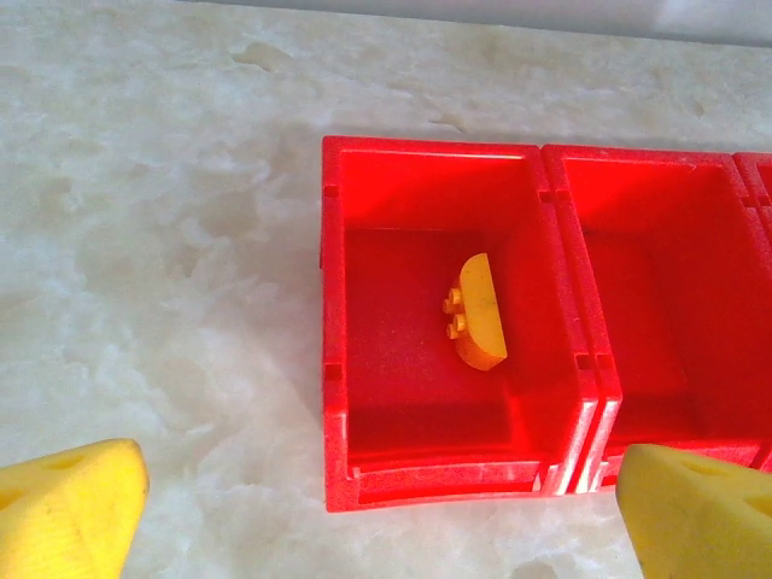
(1) How distant is the yellow-orange curved lego at pixel (479, 311) from the gripper fingertips (inches)?
Solution: 7.2in.
